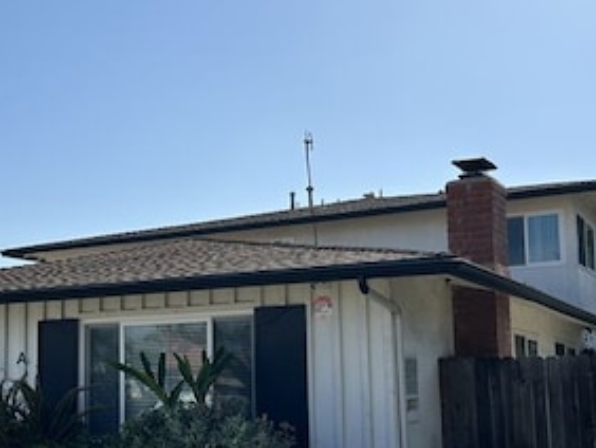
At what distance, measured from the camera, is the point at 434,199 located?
68.5ft

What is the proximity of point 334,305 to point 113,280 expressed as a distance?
8.83ft

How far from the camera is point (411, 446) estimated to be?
9765mm

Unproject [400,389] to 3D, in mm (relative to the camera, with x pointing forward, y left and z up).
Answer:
(9407, -1089, -1790)

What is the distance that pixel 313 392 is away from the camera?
379 inches

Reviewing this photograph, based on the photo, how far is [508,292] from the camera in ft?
36.1

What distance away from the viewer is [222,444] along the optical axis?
8805 millimetres

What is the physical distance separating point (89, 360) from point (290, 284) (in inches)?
119

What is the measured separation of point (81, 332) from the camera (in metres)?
10.8

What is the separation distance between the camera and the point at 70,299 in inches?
411

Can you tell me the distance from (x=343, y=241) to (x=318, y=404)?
41.2 feet

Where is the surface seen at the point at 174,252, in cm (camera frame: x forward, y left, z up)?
(1269, 182, -42)

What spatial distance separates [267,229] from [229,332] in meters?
12.3

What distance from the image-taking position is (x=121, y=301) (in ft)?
35.1

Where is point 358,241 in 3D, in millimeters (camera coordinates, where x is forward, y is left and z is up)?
(22033, -1464, -479)

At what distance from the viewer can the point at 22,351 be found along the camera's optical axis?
444 inches

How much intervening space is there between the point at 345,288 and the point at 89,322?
3392mm

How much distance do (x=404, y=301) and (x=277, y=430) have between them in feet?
6.78
